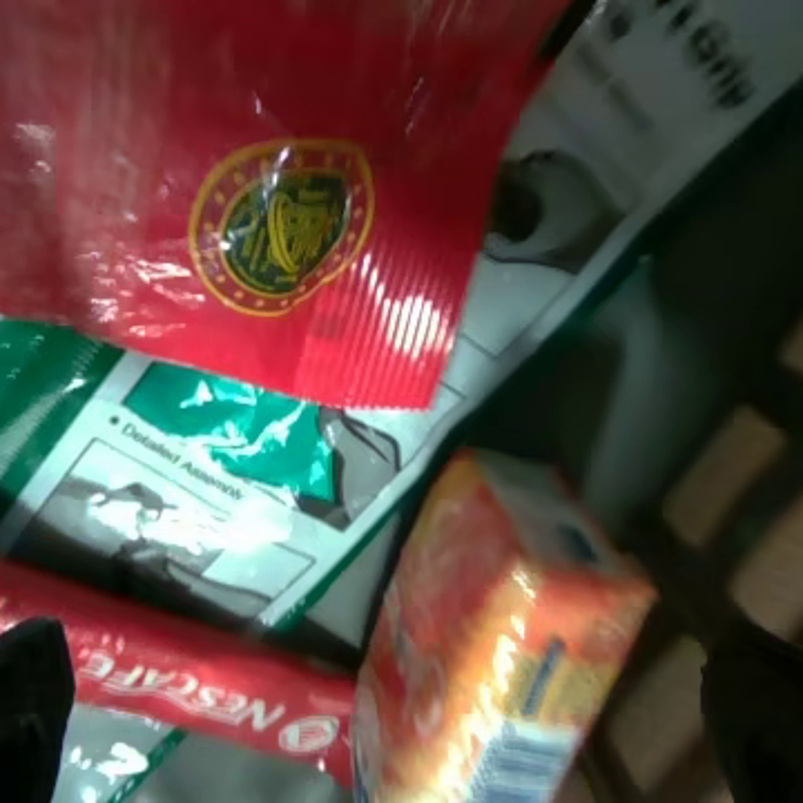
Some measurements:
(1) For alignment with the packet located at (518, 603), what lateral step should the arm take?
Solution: Right: 0.02m
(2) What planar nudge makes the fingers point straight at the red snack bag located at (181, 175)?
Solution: Left: 0.03m, up: 0.06m
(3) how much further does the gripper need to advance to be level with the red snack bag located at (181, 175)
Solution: About 0.03m
